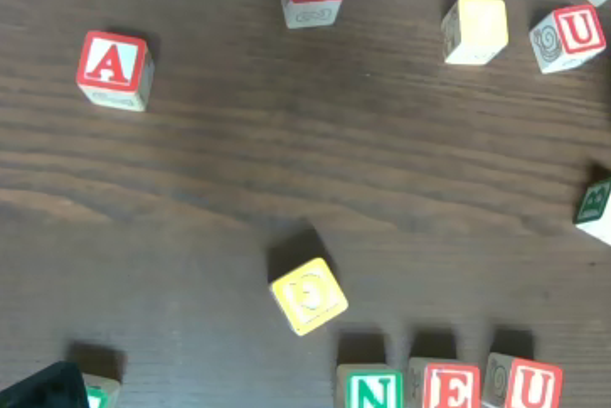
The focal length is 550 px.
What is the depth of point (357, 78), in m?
0.334
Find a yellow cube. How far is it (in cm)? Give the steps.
Pixel: (307, 294)
Opposite edges: (294, 270), (324, 322)
Size in pixels = sqrt((324 - 294)^2 + (322 - 270)^2) = 60 px
Actual size: about 3.1 cm
Distance from the camera = focal length * actual size / size in pixels = 550 * 3.1 / 60 = 28.4 cm
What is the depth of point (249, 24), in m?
0.326
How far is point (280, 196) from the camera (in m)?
0.314
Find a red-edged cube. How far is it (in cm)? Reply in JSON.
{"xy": [441, 380], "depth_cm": 28.5}
